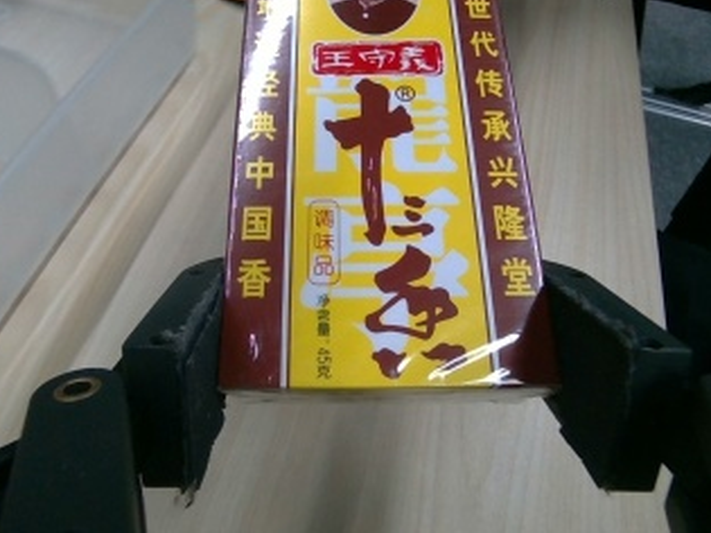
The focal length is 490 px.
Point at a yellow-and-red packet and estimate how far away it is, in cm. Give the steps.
Pixel: (384, 269)
Endpoints: (233, 193), (529, 193)
Size in pixels = 529 - 233 = 296 px
Actual size: about 5.1 cm
Depth = focal length * actual size / size in pixels = 490 * 5.1 / 296 = 8.4 cm
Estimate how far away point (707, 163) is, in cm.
36.8
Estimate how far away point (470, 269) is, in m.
0.079
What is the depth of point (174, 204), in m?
0.203
